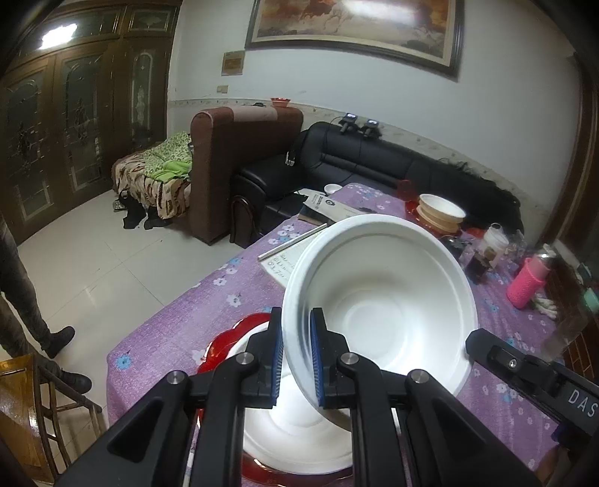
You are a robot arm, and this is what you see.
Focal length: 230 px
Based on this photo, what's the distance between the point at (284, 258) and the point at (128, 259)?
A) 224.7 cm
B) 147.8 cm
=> B
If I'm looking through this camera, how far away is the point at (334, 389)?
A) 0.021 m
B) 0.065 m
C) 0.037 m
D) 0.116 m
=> B
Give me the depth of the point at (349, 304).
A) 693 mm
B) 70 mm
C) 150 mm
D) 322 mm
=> C
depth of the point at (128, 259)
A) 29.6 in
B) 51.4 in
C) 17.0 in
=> B
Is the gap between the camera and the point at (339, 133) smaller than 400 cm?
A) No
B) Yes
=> B
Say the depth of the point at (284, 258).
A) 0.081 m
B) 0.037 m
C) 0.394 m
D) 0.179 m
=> C
